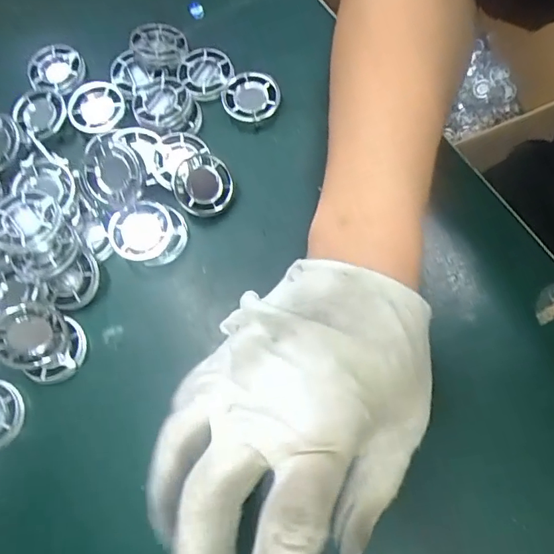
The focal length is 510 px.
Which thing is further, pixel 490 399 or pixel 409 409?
pixel 490 399

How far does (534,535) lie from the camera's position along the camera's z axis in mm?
289

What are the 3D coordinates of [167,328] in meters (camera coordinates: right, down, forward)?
(-0.070, 0.033, 0.324)

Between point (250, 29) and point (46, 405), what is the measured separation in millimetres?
295

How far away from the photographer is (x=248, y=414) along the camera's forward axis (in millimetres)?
188

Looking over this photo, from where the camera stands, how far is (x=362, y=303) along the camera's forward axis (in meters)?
0.214

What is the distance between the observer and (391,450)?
20.8 centimetres

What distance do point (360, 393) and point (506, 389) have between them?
0.511 ft

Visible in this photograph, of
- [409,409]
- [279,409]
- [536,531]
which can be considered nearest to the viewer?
[279,409]

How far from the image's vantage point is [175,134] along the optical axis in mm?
327

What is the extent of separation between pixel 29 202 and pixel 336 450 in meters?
0.230

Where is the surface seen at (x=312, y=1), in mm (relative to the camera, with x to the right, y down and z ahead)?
(28, -215, 395)

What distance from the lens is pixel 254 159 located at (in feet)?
1.097

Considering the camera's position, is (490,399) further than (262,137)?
No

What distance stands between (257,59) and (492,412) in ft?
0.921

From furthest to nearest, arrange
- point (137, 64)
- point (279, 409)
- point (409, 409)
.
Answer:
1. point (137, 64)
2. point (409, 409)
3. point (279, 409)

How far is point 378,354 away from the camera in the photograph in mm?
199

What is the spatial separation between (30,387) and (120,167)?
5.60 inches

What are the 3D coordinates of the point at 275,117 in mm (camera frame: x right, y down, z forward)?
(-1, -107, 341)

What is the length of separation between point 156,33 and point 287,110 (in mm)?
113

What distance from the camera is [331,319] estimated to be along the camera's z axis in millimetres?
208

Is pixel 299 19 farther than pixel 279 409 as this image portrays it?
Yes

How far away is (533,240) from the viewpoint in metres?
0.306
